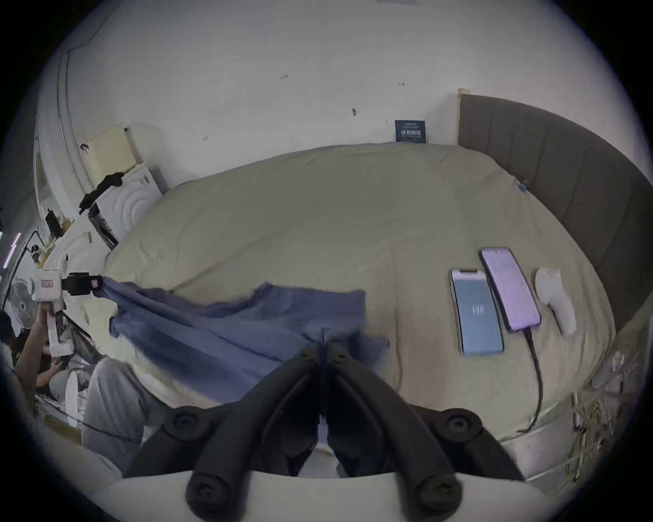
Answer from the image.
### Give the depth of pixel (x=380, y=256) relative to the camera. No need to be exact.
Approximately 0.33 meters.

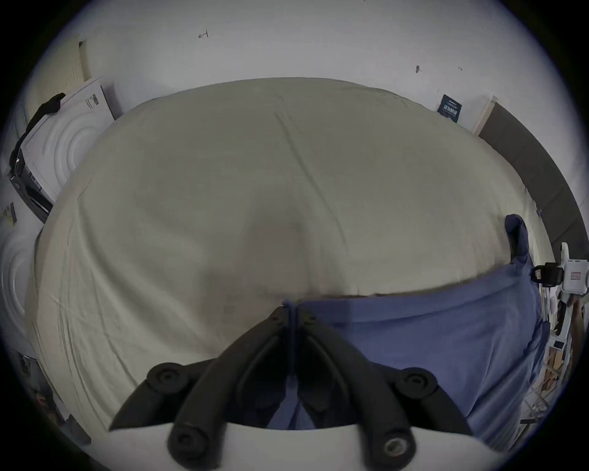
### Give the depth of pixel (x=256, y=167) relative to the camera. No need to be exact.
Approximately 0.18 meters.

